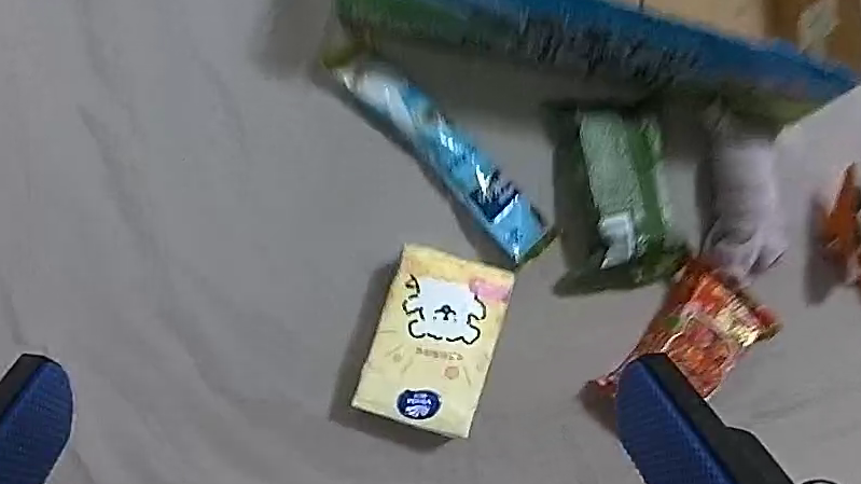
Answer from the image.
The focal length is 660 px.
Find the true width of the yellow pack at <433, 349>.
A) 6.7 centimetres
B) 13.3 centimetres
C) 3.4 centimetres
A)

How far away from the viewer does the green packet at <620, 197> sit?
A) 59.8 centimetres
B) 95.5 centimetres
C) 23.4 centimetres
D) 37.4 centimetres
D)

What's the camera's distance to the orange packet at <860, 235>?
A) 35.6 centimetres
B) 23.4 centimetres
A)

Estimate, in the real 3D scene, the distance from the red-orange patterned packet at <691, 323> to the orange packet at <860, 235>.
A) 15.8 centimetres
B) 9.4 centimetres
A)

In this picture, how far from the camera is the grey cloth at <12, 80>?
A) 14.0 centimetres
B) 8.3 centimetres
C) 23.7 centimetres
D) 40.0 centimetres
D)

